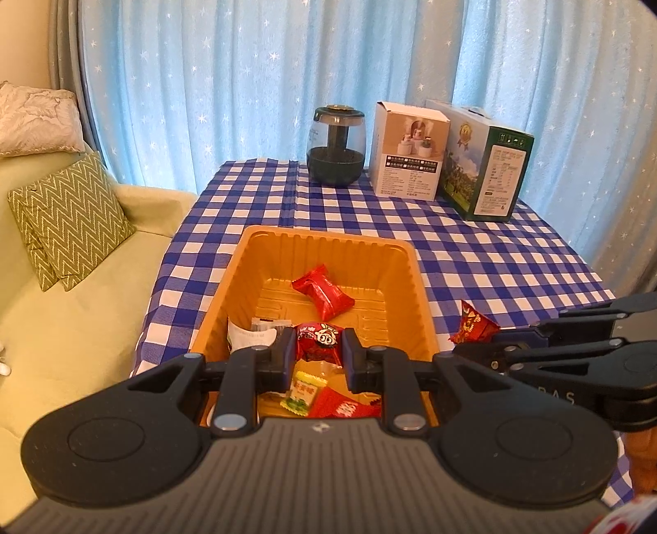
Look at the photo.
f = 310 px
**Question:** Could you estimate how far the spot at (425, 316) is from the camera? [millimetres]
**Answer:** Approximately 282 mm.

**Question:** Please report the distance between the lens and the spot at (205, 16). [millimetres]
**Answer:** It's about 660 mm away.

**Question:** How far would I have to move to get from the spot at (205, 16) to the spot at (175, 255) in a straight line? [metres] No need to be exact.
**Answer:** Just about 0.78 m.

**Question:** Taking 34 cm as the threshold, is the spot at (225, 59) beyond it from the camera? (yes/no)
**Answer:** yes

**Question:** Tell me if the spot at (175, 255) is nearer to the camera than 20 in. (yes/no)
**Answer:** yes

